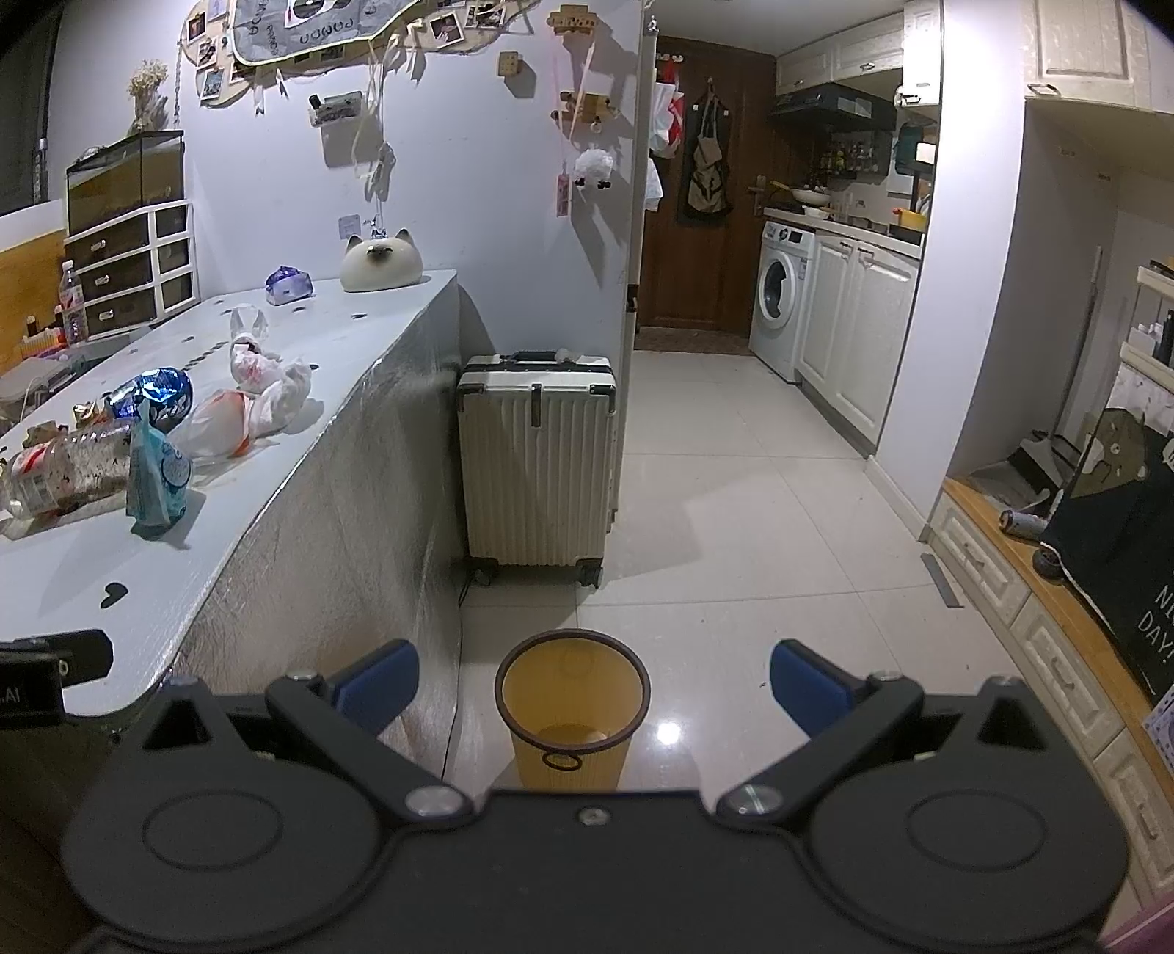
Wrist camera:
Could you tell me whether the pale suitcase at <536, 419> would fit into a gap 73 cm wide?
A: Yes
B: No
A
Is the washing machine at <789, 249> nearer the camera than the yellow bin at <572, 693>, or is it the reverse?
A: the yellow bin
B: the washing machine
A
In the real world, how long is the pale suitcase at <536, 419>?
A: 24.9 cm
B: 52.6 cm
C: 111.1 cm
B
